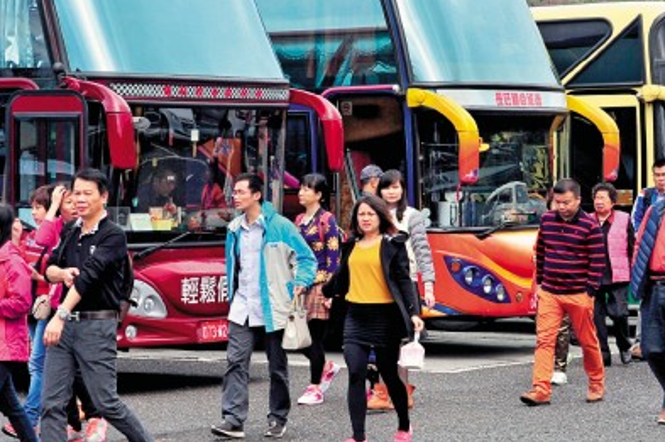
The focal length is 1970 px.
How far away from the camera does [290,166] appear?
18.3 m

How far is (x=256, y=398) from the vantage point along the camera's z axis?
14604 millimetres

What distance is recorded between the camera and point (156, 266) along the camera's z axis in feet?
49.1

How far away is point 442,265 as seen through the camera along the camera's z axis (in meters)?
18.2

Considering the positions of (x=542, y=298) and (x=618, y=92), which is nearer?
(x=542, y=298)

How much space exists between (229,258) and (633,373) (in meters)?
5.01

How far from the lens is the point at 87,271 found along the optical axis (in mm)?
9885

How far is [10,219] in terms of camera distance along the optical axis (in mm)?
10557

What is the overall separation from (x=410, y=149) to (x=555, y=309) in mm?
4289

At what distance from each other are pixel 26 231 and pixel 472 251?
514 centimetres

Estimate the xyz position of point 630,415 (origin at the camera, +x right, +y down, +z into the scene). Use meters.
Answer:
(1.98, 1.29, 13.19)

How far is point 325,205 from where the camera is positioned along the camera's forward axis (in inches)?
718

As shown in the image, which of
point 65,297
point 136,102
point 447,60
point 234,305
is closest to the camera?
point 65,297

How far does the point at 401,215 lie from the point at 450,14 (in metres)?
5.42

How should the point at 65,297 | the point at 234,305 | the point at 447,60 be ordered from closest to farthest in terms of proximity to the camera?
the point at 65,297 → the point at 234,305 → the point at 447,60

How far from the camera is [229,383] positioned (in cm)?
1225

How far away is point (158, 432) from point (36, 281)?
1244 mm

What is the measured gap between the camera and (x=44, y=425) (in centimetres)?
1002

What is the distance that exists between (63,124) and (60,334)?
455cm

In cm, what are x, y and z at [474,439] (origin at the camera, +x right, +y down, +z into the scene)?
(86, 133, 1204)

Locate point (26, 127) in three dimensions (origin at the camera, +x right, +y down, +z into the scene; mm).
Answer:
(-2259, -687, 14496)

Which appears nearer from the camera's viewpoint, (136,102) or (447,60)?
(136,102)

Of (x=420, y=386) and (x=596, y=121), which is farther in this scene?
(x=596, y=121)
